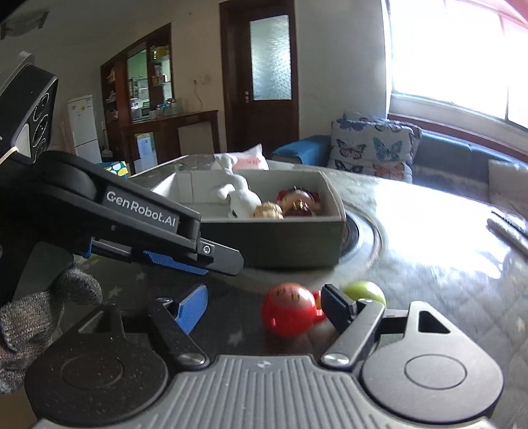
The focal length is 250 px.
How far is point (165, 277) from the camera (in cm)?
29.6
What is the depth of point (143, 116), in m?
3.708
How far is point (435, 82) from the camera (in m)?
1.738
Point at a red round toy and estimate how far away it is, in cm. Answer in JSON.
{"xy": [290, 309], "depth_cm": 19.4}
